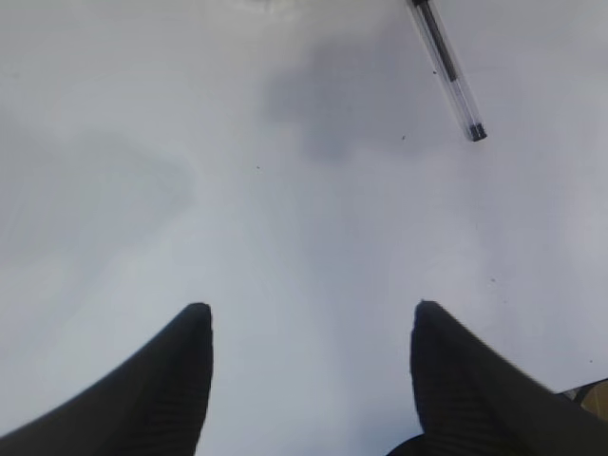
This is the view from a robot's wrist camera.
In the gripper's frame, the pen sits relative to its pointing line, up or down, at 3.1 inches up.
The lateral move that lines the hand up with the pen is 2.6 inches right.
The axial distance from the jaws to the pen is 7.2 inches.
